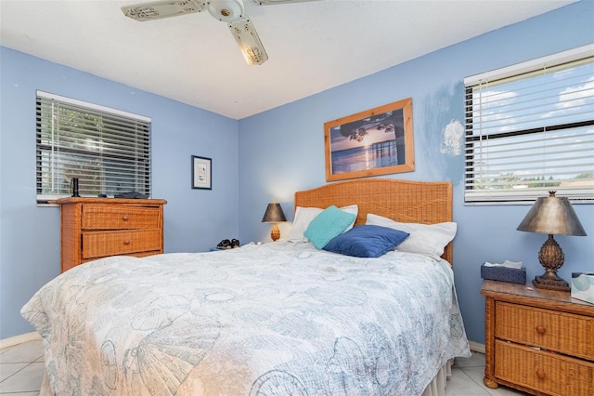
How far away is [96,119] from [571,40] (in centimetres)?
409

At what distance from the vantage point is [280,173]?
12.2 ft

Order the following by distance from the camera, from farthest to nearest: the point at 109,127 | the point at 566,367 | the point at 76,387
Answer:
the point at 109,127
the point at 566,367
the point at 76,387

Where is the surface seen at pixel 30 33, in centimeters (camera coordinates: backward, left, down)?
(-215, 206, -127)

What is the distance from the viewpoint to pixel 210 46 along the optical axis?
2.35 metres

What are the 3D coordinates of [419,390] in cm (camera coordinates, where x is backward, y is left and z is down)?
(-117, -52, 81)

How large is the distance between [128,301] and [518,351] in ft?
6.86

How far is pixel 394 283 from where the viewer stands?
1329mm

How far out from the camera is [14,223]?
2385mm

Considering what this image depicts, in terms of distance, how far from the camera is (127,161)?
315 cm

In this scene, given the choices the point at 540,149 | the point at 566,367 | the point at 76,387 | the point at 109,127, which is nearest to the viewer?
the point at 76,387

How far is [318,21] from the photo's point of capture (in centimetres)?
205

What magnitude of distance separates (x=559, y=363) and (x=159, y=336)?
2.02 m

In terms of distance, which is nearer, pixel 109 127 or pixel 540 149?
pixel 540 149

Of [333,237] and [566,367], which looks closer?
[566,367]

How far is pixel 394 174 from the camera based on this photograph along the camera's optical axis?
271 centimetres

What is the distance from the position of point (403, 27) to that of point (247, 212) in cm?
294

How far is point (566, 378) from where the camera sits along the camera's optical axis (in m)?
1.49

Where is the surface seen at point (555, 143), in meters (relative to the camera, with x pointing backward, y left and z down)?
(-1.96, -1.82, -0.38)

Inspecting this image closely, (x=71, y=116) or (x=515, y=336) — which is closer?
(x=515, y=336)

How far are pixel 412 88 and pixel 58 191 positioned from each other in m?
3.48

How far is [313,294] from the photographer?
1115 millimetres

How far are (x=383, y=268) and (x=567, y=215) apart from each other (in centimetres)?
112
